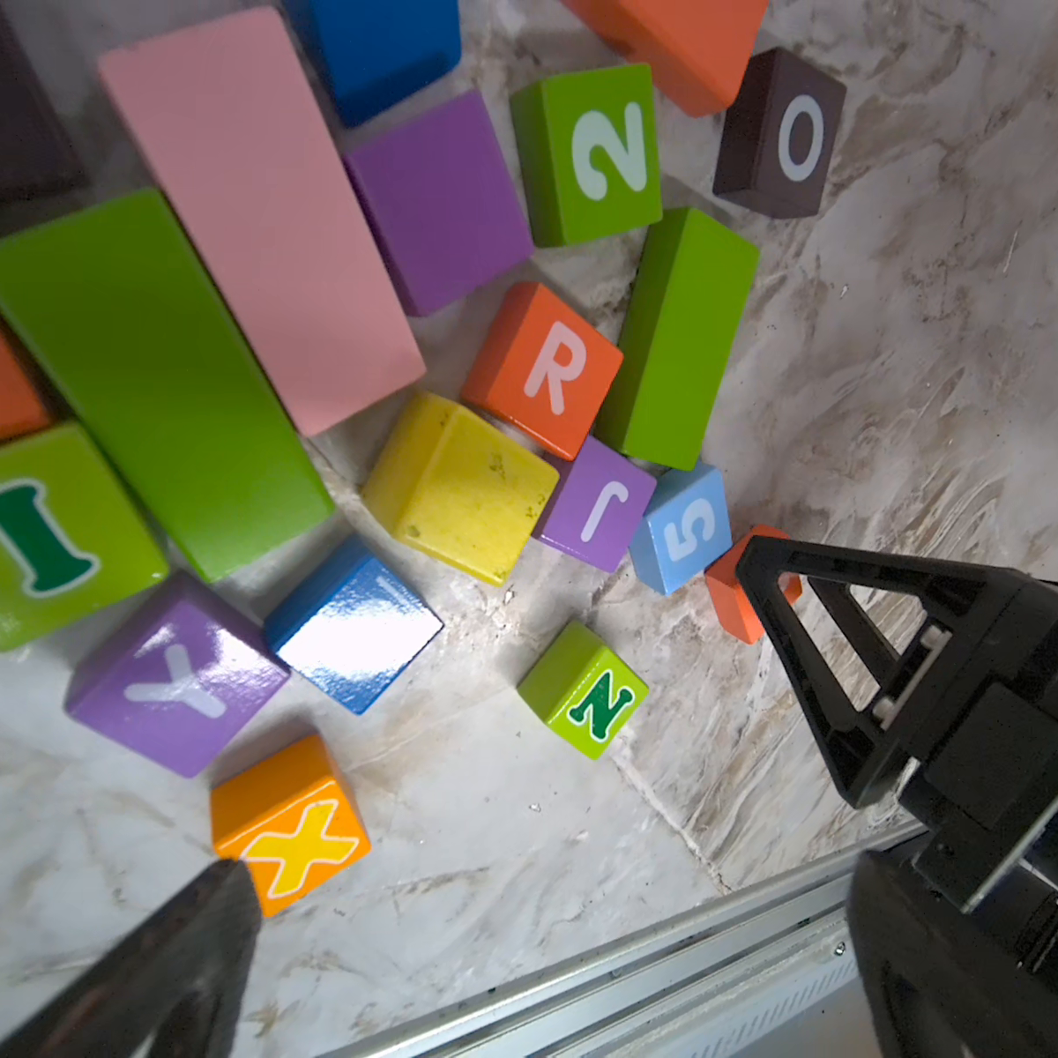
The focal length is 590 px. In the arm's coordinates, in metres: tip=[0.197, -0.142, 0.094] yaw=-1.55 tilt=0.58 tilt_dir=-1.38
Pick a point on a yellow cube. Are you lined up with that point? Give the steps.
Yellow cube: at (459, 490)
Where the gripper would land: (407, 678)
Error right in the picture ≈ 0.011 m
Error up in the picture ≈ 0.048 m
Picture right, in the arm's axes = (cos(yaw), sin(yaw)) = (cos(-1.55), sin(-1.55)) = (0.021, -1.000)
Picture up, in the arm's axes = (-sin(yaw), cos(yaw)) = (1.000, 0.021)
Move = error right × picture right + error up × picture up = 0.011 × (0.021, -1.000) + 0.048 × (1.000, 0.021) = (0.048, -0.010) m
New position = tip + move = (0.197, -0.142) + (0.048, -0.010) = (0.245, -0.152) m
Distance to move = √(0.048² + (-0.010)²) = 0.049 m
Lined up (within 0.02 m)? 0.049 ≥ 0.02, so no
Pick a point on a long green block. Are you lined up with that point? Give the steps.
Long green block: at (695, 280)
Where the gripper would land: (407, 678)
Error right in the picture ≈ 0.086 m
Error up in the picture ≈ 0.086 m
Picture right, in the arm's axes = (cos(yaw), sin(yaw)) = (cos(-1.55), sin(-1.55)) = (0.021, -1.000)
Picture up, in the arm's axes = (-sin(yaw), cos(yaw)) = (1.000, 0.021)
Move = error right × picture right + error up × picture up = 0.086 × (0.021, -1.000) + 0.086 × (1.000, 0.021) = (0.088, -0.084) m
New position = tip + move = (0.197, -0.142) + (0.088, -0.084) = (0.285, -0.226) m
Distance to move = √(0.088² + (-0.084)²) = 0.122 m
Lined up (within 0.02 m)? 0.122 ≥ 0.02, so no
